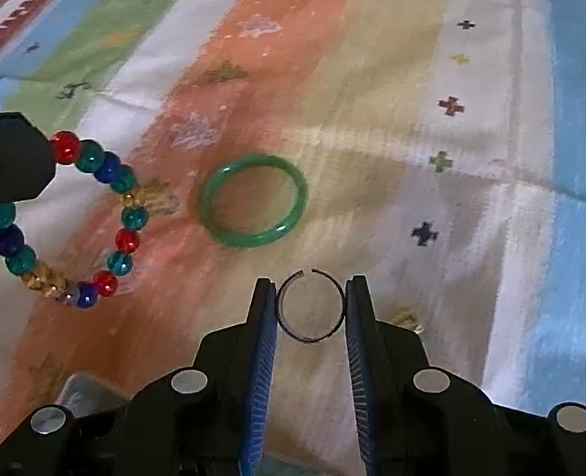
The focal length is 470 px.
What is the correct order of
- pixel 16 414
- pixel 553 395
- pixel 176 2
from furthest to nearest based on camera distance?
pixel 176 2 > pixel 16 414 > pixel 553 395

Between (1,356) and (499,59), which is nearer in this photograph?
(1,356)

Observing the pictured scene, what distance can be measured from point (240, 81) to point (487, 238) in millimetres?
235

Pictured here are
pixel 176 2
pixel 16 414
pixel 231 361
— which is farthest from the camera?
pixel 176 2

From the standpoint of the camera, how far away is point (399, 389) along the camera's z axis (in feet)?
0.271

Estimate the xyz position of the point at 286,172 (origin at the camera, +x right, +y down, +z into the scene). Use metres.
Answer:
(-0.005, -0.046, 0.324)

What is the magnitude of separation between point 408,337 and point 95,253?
0.850ft

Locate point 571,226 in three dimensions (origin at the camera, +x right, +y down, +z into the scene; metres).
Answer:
(0.185, -0.003, 0.271)

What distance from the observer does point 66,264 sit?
299 mm

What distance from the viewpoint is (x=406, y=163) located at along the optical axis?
1.018ft

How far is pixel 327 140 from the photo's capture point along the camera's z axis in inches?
13.01

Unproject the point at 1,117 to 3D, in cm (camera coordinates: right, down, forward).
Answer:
(-7.7, -2.9, 10.1)

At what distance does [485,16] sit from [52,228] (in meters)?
0.424

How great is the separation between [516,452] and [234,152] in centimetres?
30.2

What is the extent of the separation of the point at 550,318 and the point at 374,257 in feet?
0.386

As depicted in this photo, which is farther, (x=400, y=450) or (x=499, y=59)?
(x=499, y=59)

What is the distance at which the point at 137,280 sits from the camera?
0.967 ft

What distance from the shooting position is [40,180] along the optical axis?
0.102 meters

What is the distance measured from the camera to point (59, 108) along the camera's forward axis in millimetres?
381

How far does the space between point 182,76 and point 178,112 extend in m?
0.044

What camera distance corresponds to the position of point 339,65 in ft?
1.201

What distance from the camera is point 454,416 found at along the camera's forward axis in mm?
72

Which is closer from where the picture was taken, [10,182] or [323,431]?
[10,182]
